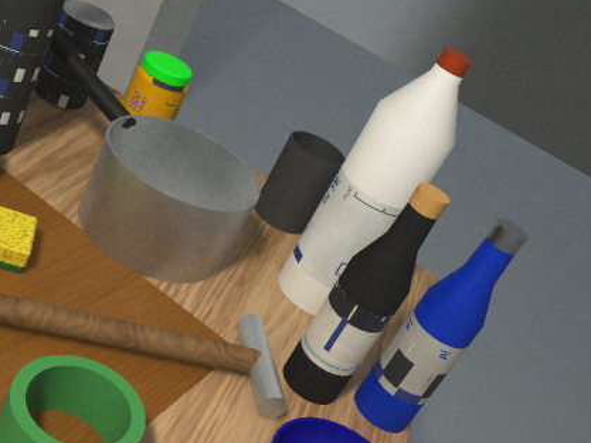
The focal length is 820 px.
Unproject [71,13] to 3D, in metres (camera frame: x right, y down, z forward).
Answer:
(-0.264, -0.245, 0.960)

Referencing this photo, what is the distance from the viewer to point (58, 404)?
61.3 cm

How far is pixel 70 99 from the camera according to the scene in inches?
39.73

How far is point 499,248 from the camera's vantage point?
70.9 cm

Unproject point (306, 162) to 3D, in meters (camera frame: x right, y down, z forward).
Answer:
(0.013, -0.071, 0.982)

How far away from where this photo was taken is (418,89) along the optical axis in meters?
0.805

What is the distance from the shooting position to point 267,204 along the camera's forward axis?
1021mm

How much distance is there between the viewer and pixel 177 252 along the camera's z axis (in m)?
0.801

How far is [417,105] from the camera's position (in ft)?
2.626

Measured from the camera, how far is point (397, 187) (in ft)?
2.704

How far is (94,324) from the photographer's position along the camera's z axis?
68.0 cm
